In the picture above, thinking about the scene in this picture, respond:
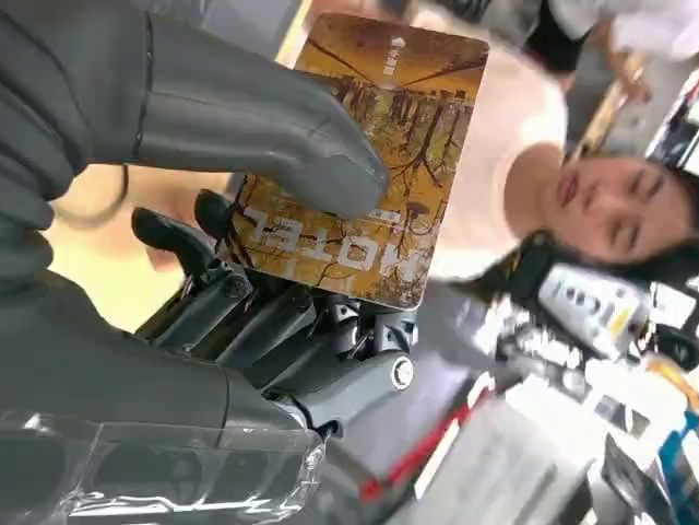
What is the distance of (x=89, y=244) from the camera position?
500 millimetres

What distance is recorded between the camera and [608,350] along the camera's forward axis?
170.1cm

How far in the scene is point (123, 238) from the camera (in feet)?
1.727

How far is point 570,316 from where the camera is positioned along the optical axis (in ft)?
5.756

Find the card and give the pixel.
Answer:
[412,148]

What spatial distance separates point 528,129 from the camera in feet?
2.295

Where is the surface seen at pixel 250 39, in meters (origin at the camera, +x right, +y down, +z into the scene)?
(-0.104, -0.236, 0.507)

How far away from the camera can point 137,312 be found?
0.586 m

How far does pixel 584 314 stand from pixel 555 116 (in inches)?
48.99

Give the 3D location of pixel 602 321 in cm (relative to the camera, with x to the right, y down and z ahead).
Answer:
(94.2, 21.8, 170.2)

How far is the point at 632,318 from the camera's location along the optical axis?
1670 mm

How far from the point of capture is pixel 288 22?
21.09 inches
